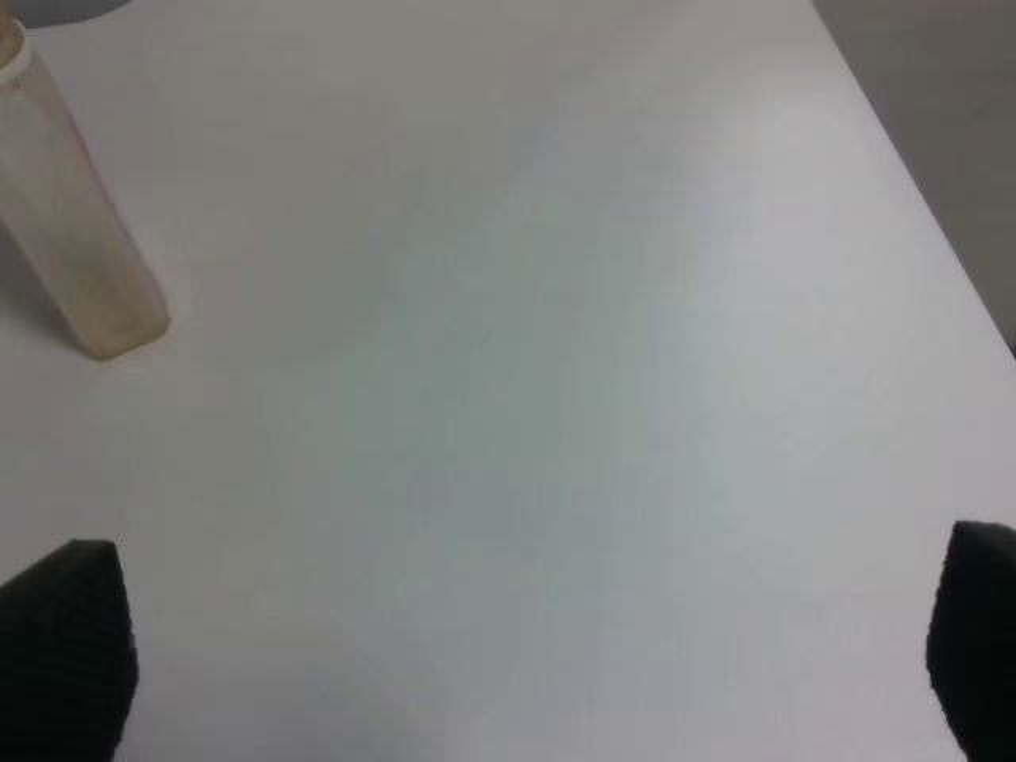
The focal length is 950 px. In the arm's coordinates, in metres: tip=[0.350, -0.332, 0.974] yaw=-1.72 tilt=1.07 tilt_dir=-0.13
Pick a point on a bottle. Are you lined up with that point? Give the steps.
Bottle: pixel (73, 223)
Where the gripper would land if lowered vertically: below the picture
Gap right in the picture: about -0.208 m
Gap up in the picture: about 0.289 m
Picture right, in the arm's axes = (cos(yaw), sin(yaw)) = (cos(-1.72), sin(-1.72)) = (-0.149, -0.989)
Picture up, in the arm's axes = (-sin(yaw), cos(yaw)) = (0.989, -0.149)
Move = gap right * picture right + gap up * picture up = -0.208 * (-0.149, -0.989) + 0.289 * (0.989, -0.149) = (0.317, 0.163) m
Target = tip + move = (0.350, -0.332) + (0.317, 0.163) = (0.667, -0.169) m
Length of the move = sqrt(0.317^2 + 0.163^2) = 0.356 m
Lined up (within 0.02 m)? 0.356 >= 0.02, so no
